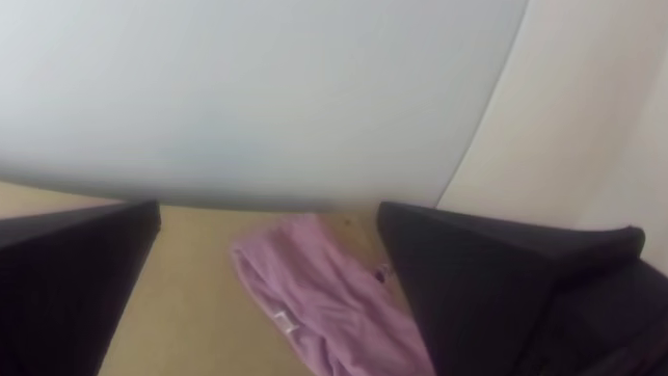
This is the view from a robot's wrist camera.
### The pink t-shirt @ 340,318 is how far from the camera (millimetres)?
383 millimetres.

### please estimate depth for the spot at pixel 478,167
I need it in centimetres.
80.3 centimetres.

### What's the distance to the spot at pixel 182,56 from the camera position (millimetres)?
442 millimetres.

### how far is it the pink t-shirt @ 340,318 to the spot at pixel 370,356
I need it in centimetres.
5.7 centimetres.

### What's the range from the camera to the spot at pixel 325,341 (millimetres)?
368 millimetres.

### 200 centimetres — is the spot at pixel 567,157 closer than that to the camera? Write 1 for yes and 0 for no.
1

